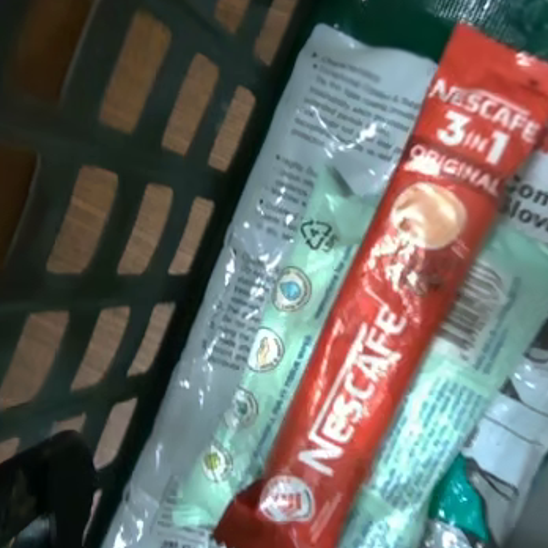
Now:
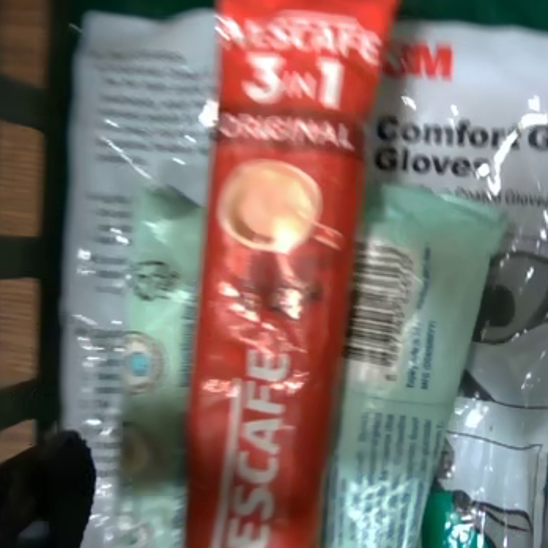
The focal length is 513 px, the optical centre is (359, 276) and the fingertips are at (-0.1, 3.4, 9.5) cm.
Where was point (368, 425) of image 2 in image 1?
[438, 385]
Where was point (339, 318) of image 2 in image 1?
[445, 306]
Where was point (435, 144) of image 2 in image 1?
[541, 204]
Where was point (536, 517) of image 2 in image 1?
[521, 495]
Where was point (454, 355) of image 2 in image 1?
[511, 358]
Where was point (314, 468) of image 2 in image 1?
[395, 401]
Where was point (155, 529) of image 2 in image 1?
[259, 407]
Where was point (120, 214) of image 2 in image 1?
[294, 178]
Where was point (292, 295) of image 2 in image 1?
[423, 279]
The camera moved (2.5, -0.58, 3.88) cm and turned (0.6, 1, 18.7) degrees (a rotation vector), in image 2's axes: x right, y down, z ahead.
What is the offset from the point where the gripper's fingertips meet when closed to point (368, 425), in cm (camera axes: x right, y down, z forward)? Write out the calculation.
Match in image 1: (438, 385)
Lens distortion: small
Corrected for the turn = (438, 385) rotated by (-0.6, -1, -18.7) degrees = (461, 361)
Disparity in x = 461 - 368 = 93 px
Pixels from centre = 461 - 359 = 102 px
Depth = (focal length * move right - pixels from centre * move ahead) / disparity = (513 * 2.5 - 102 * 3.88) / 93 = (1282.5 - 395.76) / 93 = 886.74 / 93 = 9.5 cm
Right of the camera = (x - centre x) * depth / focal length = (368 - 359) * 9.5 / 513 = 0.2 cm
Down from the camera = (y - centre y) * depth / focal length = (425 - 276) * 9.5 / 513 = 2.8 cm
Offset = (right, down, depth) - fingertips = (0.2, 2.8, 9.5) - (-0.1, 3.4, 9.5) = (0.3, -0.6, 0.0) cm
Between the fingers? yes
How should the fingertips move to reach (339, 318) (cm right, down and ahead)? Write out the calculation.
Match in image 1: (445, 306)
Lens distortion: small
Corrected for the turn = (445, 306) rotated by (-0.6, -1, -18.7) degrees = (442, 284)
Disparity in x = 442 - 339 = 103 px
Pixels from centre = 442 - 359 = 83 px
Depth = (focal length * move right - pixels from centre * move ahead) / disparity = (513 * 2.5 - 83 * 3.88) / 103 = (1282.5 - 322.04) / 103 = 960.46 / 103 = 9.3 cm
Right of the camera = (x - centre x) * depth / focal length = (339 - 359) * 9.3 / 513 = -0.4 cm
Down from the camera = (y - centre y) * depth / focal length = (318 - 276) * 9.3 / 513 = 0.8 cm
Offset = (right, down, depth) - fingertips = (-0.4, 0.8, 9.3) - (-0.1, 3.4, 9.5) = (-0.3, -2.6, -0.2) cm
Between the fingers? no
